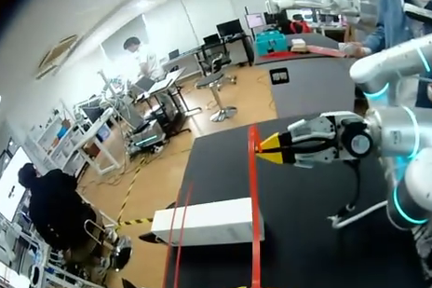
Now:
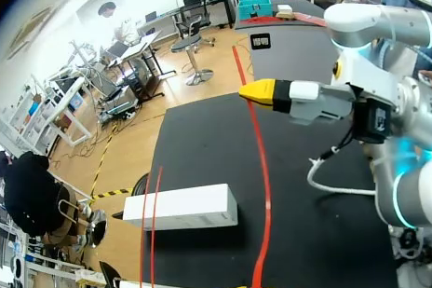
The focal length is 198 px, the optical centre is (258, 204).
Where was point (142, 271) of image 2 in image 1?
[166, 285]
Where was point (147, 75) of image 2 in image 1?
[174, 112]
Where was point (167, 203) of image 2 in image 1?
[195, 216]
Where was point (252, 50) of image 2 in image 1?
[272, 85]
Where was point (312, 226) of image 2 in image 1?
[338, 239]
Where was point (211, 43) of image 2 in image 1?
[233, 81]
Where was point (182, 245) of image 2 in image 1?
[208, 261]
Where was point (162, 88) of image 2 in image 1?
[188, 124]
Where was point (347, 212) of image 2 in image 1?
[372, 224]
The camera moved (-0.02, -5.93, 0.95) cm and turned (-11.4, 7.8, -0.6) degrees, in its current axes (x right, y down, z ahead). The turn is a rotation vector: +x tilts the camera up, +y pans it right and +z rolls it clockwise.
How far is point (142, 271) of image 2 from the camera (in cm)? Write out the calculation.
Same point in image 1: (166, 285)
Lens distortion: too large to triangulate
Depth by eye ≈ 46.2 cm
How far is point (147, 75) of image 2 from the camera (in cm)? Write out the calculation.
Same point in image 1: (174, 112)
Lens distortion: too large to triangulate
Depth by eye ≈ 211.4 cm
